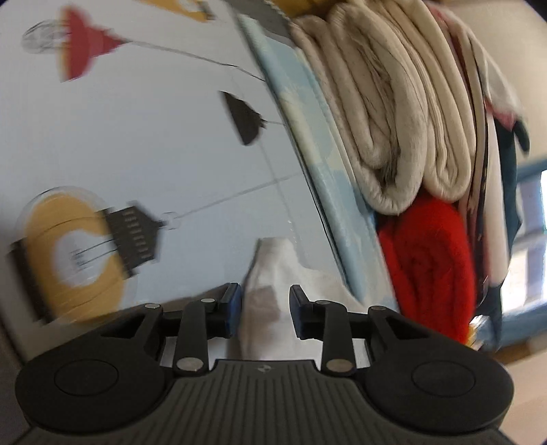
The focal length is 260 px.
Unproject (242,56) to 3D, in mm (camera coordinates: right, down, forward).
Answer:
(-32, -218, 271)

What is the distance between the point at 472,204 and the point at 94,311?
760mm

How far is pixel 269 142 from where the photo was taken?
0.862 feet

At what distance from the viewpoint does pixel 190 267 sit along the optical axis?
0.143m

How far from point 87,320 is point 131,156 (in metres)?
0.091

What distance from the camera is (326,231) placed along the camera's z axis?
0.324 m

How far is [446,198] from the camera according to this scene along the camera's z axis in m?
0.499

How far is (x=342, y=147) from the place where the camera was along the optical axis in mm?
495

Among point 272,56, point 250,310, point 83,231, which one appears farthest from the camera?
point 272,56

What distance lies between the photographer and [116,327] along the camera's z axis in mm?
73

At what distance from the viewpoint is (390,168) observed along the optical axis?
1.603 feet

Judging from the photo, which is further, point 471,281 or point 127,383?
point 471,281

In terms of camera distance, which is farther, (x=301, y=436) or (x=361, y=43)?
(x=361, y=43)

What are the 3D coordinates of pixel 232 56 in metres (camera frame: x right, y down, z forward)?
(-0.041, -0.202, 0.249)

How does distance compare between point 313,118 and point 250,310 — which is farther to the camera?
point 313,118

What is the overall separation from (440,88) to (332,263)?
0.497 metres

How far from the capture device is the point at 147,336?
69 mm

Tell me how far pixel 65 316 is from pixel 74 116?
10.0 centimetres

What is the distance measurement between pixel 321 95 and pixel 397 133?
0.583 ft

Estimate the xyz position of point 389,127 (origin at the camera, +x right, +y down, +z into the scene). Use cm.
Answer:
(26.1, -21.7, 47.1)

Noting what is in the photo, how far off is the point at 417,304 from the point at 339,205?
16.98 inches

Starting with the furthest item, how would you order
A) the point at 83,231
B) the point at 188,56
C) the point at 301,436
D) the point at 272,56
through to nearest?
the point at 272,56, the point at 188,56, the point at 83,231, the point at 301,436

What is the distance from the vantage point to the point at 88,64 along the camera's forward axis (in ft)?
0.339
